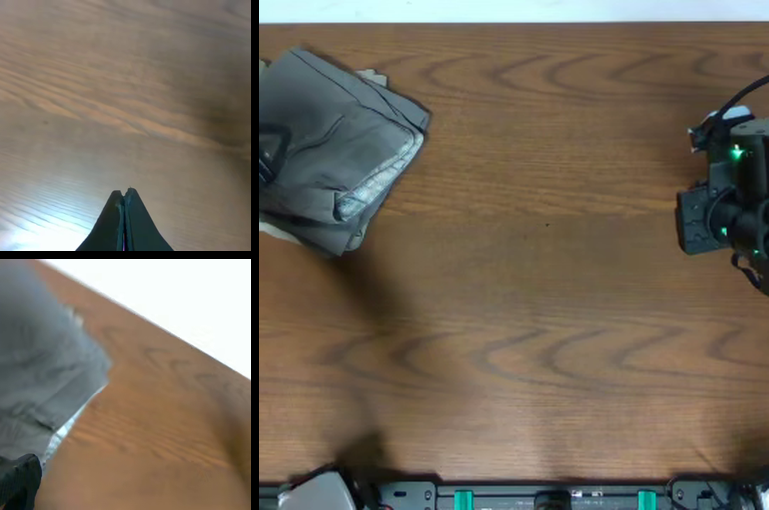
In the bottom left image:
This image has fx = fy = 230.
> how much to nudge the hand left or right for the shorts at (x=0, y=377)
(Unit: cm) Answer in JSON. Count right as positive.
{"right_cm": -17.2}
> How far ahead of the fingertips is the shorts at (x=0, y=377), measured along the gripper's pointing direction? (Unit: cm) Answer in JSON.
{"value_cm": 16.8}
